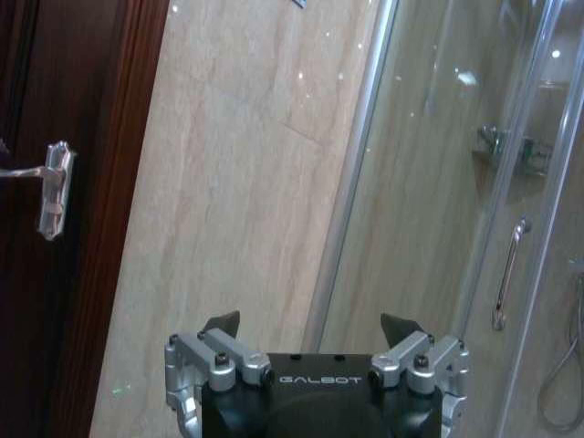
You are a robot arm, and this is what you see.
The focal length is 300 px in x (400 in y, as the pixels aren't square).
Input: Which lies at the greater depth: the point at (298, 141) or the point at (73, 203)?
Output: the point at (298, 141)
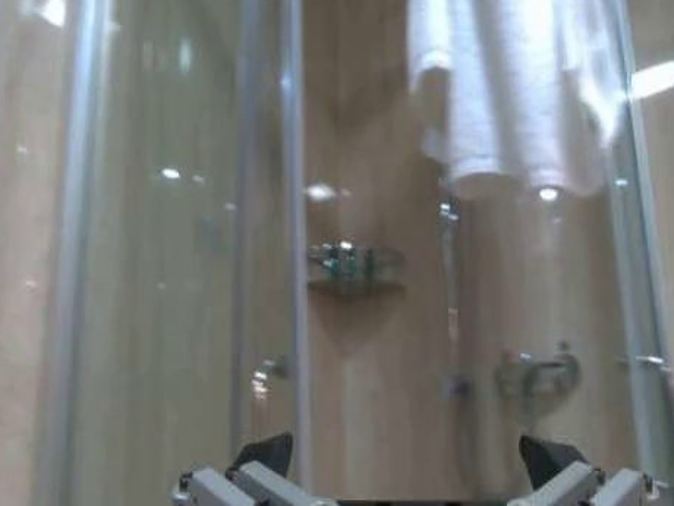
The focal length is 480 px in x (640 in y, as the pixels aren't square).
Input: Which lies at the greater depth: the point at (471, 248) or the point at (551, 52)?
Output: the point at (471, 248)
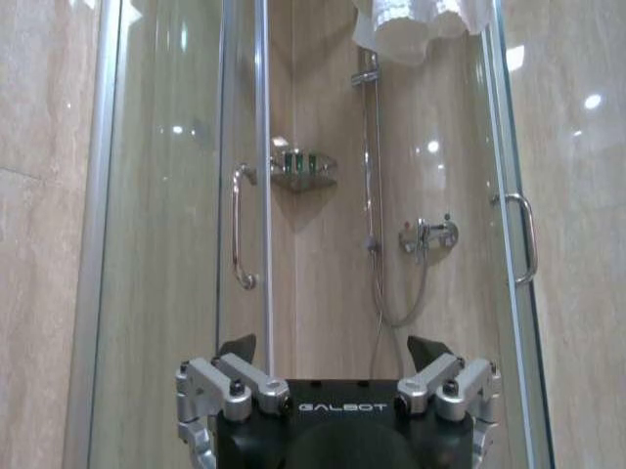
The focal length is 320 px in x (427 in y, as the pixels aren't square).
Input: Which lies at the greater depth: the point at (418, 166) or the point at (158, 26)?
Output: the point at (418, 166)
